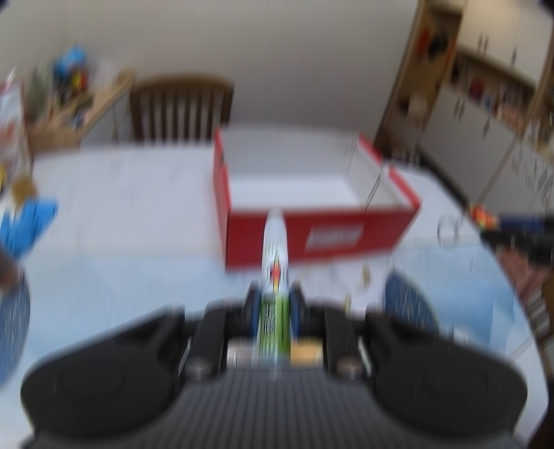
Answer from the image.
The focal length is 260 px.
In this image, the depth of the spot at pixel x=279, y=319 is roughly 123 mm.
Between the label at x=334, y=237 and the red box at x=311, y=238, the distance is 35 mm.
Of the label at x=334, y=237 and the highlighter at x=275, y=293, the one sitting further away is the label.
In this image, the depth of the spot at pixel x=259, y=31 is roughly 869 mm.
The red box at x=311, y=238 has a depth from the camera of 331 mm.
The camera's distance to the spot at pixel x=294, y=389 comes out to 52 mm.
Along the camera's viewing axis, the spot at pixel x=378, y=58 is 1027 mm out.
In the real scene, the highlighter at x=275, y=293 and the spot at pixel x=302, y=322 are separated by 36 mm, point to point.
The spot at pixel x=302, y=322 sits 98 mm from the camera.
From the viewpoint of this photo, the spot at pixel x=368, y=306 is 338 mm away.
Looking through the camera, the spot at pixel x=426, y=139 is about 2319 mm away.
